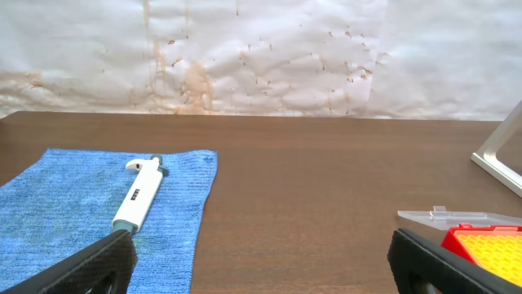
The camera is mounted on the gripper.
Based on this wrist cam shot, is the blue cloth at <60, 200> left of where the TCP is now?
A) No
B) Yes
B) Yes
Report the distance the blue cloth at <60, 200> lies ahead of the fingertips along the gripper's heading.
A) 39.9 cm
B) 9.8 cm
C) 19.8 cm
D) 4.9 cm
C) 19.8 cm
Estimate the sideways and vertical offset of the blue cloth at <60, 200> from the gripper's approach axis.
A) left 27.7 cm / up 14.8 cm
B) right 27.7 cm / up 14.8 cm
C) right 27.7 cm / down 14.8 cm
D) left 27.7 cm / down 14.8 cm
D) left 27.7 cm / down 14.8 cm
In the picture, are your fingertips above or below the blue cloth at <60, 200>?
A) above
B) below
B) below
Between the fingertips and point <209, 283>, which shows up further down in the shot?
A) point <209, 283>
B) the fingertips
A) point <209, 283>
